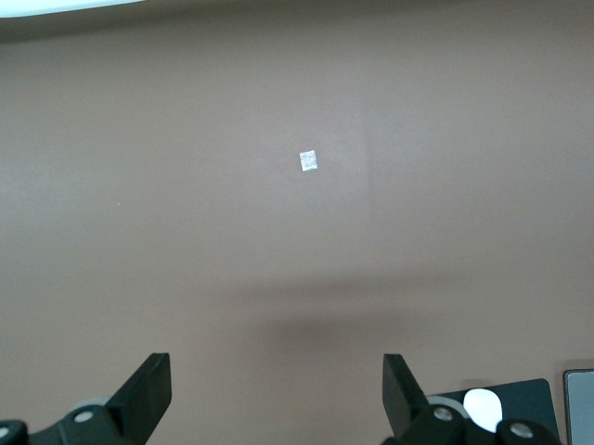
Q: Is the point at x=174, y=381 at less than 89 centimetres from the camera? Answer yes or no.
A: yes
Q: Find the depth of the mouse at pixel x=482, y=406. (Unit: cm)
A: Maybe 55.3 centimetres.
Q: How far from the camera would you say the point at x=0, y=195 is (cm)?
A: Close to 62.1 centimetres.
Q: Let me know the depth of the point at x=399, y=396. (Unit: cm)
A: I'd say 12.3 centimetres.
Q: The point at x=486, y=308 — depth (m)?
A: I'd say 0.557 metres.
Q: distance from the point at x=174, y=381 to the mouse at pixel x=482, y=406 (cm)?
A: Close to 50.0 centimetres.
